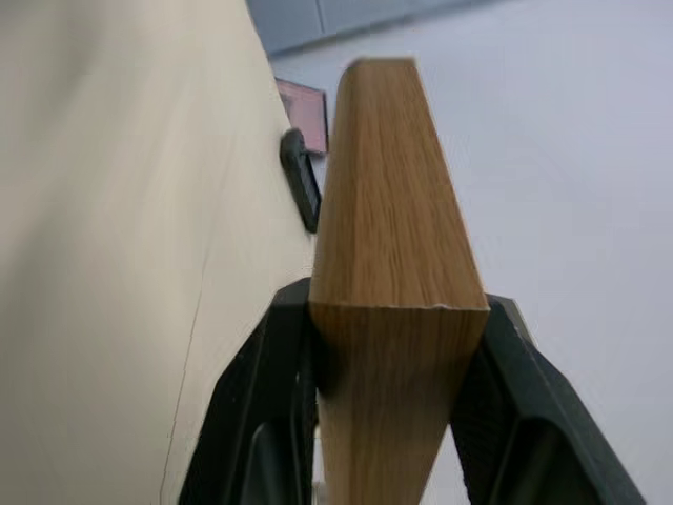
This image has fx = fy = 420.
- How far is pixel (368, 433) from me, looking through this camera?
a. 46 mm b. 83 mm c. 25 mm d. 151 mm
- b. 83 mm
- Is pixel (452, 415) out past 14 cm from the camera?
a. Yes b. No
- b. No
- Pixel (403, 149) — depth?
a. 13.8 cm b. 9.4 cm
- b. 9.4 cm
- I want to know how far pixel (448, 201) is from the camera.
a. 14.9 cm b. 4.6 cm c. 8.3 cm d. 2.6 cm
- c. 8.3 cm
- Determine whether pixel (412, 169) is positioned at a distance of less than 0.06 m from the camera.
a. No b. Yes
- a. No
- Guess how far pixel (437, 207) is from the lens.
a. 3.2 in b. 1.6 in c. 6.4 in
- a. 3.2 in
